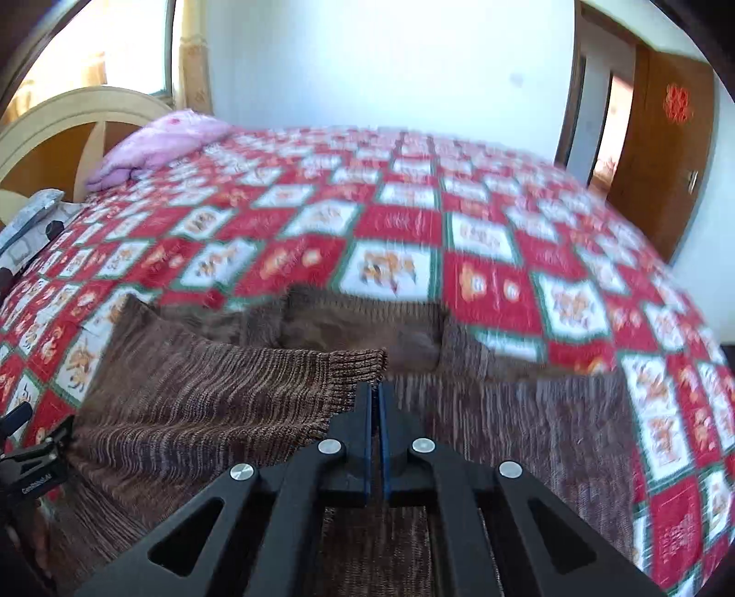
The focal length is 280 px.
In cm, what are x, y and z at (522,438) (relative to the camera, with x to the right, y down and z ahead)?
(8.9, 7.3, 13.6)

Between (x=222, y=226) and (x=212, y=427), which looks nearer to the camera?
(x=212, y=427)

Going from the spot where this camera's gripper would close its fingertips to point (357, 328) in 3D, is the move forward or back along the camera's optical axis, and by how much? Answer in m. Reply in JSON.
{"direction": "forward", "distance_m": 0.070}

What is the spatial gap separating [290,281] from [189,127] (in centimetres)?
109.1

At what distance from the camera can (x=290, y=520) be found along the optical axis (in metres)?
0.046

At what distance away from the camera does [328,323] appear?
0.663 feet

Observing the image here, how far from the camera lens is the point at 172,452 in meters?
0.111

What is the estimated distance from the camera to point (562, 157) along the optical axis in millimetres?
1555

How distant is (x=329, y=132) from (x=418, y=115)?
3.880 feet

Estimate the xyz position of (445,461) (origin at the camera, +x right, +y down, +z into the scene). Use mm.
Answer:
(20, 40, 67)

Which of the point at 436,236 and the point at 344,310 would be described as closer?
the point at 344,310

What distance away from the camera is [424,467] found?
6.8cm

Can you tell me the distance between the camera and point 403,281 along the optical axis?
0.236m

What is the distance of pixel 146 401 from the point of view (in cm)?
13.6

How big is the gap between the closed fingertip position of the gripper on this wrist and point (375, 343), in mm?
63

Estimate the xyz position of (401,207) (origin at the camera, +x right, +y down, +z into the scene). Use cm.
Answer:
(3.9, -13.8, 34.1)

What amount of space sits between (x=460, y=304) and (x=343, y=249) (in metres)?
0.125

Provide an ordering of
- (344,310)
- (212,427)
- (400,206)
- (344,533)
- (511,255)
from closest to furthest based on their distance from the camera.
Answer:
(344,533) < (212,427) < (344,310) < (511,255) < (400,206)

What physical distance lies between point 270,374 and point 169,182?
2.077ft

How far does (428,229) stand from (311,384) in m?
0.224

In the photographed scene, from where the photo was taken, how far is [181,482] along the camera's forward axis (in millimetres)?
108

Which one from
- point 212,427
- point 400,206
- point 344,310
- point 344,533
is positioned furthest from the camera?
point 400,206

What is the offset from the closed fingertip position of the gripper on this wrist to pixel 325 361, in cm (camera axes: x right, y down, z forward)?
(-2.8, -0.9, 3.0)

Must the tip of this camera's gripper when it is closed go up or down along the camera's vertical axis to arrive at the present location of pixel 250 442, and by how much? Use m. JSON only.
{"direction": "down", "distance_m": 0.028}

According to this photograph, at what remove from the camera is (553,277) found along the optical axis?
0.862ft

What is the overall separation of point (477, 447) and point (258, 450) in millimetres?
116
